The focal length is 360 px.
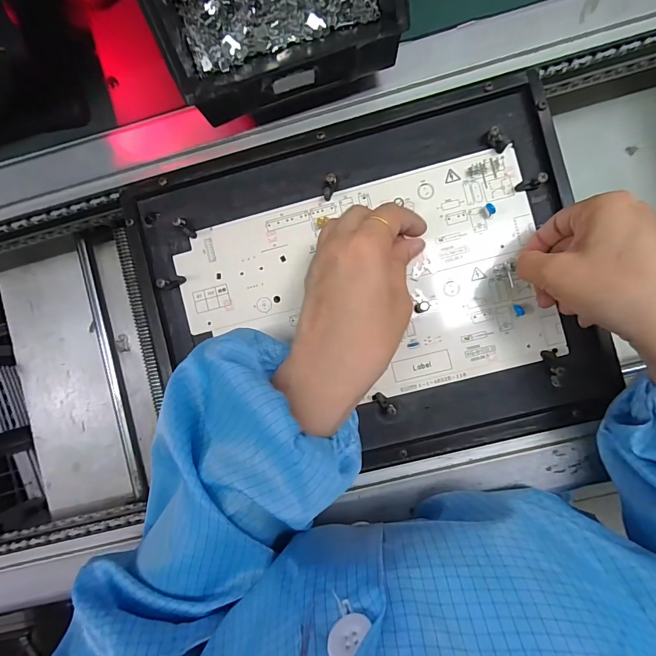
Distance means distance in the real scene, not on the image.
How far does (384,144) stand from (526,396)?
0.234 meters

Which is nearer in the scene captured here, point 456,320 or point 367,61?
point 367,61

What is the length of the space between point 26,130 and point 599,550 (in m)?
0.486

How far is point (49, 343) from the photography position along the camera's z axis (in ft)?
1.389

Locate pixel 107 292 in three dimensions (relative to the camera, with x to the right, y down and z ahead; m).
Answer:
(-0.245, -0.039, 0.406)

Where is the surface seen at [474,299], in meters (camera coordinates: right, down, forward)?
(0.118, -0.023, 0.295)

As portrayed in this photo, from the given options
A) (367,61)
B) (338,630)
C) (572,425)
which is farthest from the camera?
(572,425)

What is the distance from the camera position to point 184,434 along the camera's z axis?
0.765 feet

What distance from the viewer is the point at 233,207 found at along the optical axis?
12.09 inches

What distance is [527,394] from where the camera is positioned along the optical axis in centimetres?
29.0

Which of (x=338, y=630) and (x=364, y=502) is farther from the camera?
(x=364, y=502)

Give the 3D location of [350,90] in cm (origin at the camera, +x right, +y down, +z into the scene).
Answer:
(1.8, -19.1, 29.4)

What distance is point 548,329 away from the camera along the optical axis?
29.0 centimetres

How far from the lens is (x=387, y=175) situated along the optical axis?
301mm

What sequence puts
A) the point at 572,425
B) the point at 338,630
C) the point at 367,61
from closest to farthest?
the point at 338,630, the point at 367,61, the point at 572,425

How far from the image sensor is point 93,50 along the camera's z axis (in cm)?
30.4

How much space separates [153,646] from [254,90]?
33.3 centimetres

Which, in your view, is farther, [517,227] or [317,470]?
[517,227]

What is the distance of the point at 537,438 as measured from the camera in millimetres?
286

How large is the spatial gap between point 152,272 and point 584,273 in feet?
1.020

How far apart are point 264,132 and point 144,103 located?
0.390 ft

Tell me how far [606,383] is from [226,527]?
28.5 cm

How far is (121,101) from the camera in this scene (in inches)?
12.27
